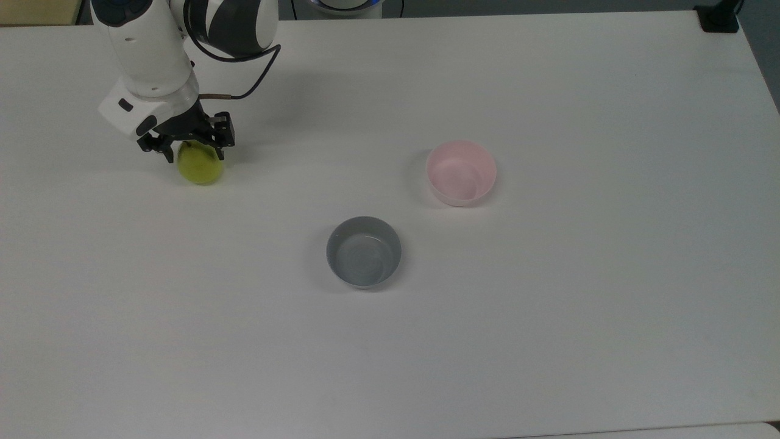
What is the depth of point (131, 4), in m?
0.581
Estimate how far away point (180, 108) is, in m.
0.723
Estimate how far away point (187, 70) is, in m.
0.697
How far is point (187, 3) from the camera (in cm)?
64.5
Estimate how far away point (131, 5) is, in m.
0.581
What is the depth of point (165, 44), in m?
0.625
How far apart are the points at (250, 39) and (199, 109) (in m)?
0.167
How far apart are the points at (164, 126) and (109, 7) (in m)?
0.205
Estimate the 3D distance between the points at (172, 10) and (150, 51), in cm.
7.3
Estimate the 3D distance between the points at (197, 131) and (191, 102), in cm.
9.5
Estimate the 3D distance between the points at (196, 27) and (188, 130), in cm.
16.9
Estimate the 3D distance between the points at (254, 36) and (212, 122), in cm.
20.3
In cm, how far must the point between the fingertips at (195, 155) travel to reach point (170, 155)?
4.0
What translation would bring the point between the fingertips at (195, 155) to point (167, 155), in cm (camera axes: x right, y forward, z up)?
-3.4, -3.1, -0.3
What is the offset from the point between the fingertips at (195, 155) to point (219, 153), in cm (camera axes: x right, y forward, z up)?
4.4, -1.6, 0.1
